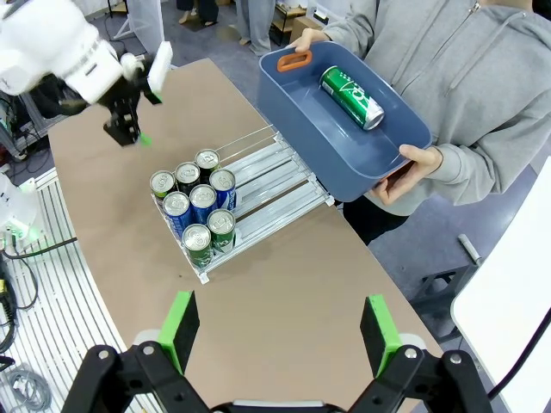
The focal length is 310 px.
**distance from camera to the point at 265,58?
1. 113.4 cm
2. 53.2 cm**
2. 53.2 cm

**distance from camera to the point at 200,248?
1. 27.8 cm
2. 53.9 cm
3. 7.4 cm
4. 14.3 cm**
2. 53.9 cm

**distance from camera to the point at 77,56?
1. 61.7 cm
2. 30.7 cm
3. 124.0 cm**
2. 30.7 cm

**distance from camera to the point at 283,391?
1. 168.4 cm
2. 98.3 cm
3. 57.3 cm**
3. 57.3 cm

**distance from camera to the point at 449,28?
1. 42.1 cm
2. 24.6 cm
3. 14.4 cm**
1. 42.1 cm

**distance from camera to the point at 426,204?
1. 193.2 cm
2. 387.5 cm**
1. 193.2 cm

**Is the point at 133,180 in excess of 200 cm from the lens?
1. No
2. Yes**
1. No

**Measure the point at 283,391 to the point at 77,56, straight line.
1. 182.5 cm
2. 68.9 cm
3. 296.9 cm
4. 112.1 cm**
2. 68.9 cm

